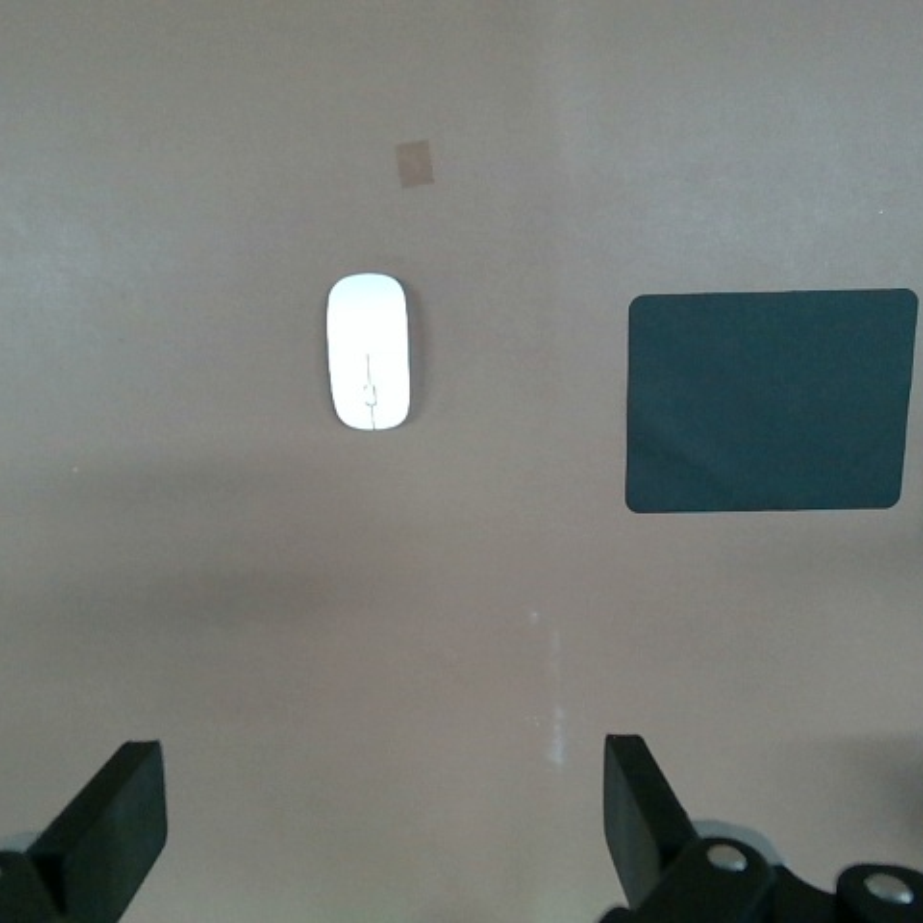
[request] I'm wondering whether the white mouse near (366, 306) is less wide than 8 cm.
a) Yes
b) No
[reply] a
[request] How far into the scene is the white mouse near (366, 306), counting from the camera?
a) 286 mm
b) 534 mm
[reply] b
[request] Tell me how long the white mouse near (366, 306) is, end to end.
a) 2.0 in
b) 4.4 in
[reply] b
